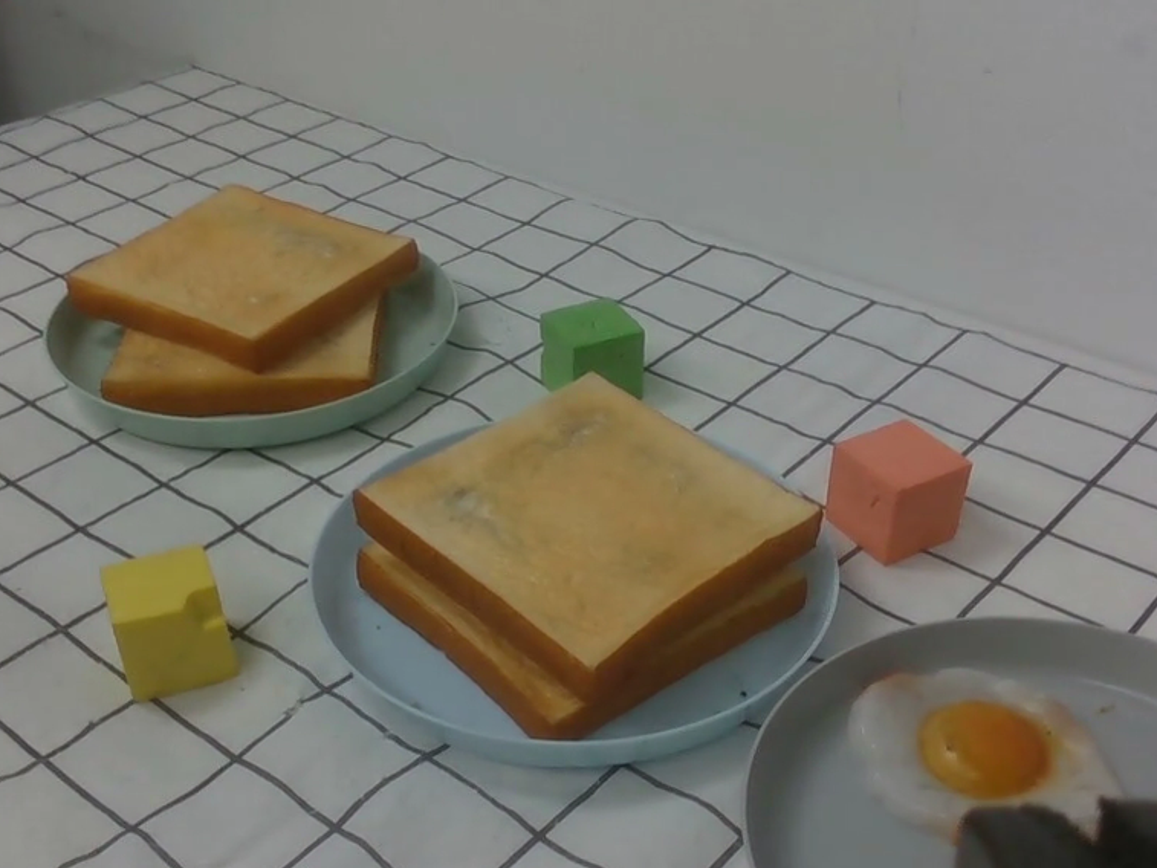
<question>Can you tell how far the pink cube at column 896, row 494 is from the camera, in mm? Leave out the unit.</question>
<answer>500</answer>
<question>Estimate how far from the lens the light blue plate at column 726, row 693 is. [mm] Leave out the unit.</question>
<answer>465</answer>
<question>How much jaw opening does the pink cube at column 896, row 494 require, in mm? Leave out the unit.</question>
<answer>49</answer>
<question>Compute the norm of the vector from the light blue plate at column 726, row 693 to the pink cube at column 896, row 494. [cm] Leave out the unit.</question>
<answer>10</answer>
